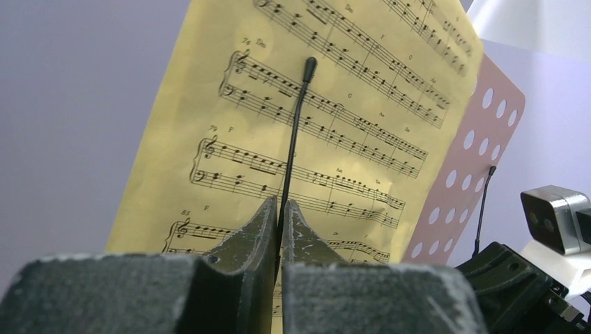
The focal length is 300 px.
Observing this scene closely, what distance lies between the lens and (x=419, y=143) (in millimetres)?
230

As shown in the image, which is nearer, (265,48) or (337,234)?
(265,48)

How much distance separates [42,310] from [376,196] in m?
0.20

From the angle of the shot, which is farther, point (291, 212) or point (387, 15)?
point (387, 15)

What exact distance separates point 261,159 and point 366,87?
8.0 centimetres

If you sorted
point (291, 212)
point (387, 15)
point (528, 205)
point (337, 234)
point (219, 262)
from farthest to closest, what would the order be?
1. point (528, 205)
2. point (337, 234)
3. point (387, 15)
4. point (291, 212)
5. point (219, 262)

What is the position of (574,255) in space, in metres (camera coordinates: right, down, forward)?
(0.193, 0.060, 0.206)

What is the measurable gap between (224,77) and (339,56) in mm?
67

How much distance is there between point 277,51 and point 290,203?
0.239ft

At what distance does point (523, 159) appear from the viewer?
0.73 meters

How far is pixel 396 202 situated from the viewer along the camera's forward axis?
0.767ft

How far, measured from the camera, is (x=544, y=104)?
70.6 cm

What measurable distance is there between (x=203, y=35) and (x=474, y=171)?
0.33m

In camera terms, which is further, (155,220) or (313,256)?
(155,220)

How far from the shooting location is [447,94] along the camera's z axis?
0.23m

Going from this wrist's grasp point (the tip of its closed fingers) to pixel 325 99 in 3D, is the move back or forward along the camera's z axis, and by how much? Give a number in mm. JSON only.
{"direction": "forward", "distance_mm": 21}

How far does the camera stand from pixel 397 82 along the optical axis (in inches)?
7.70

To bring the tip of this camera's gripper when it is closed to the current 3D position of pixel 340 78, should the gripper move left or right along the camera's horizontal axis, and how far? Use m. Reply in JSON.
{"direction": "right", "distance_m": 0.032}

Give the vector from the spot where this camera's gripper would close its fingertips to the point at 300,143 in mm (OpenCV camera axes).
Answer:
(10, -32, 22)

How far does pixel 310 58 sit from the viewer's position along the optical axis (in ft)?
0.51

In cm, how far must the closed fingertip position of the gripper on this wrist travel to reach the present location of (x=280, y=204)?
2.1

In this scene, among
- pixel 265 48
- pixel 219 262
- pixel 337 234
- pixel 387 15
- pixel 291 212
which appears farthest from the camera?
pixel 337 234

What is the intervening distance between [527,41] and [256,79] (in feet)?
2.93

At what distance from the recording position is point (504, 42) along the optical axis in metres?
0.78

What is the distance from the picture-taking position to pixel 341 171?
0.19 metres

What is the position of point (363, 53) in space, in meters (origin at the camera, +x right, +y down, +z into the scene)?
(0.039, -0.067, 0.172)

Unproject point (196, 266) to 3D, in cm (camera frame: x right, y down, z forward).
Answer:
(-1.1, 1.1, 3.5)
